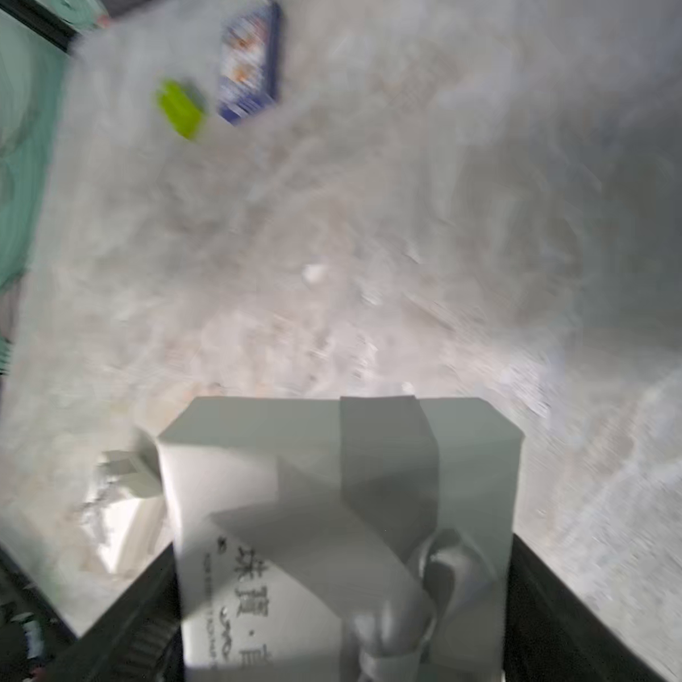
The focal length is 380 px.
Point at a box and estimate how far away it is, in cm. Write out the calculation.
Position in the image: (288, 569)
Endpoints: (174, 540), (511, 538)
Size in pixels = √((511 − 174)² + (540 − 538)²) = 337 px
True size ≈ 6.8 cm
Depth = focal length × true size / size in pixels = 380 × 6.8 / 337 = 7.7 cm
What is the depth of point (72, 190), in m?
0.576
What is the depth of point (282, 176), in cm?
35.2
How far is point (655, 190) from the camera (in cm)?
20.7
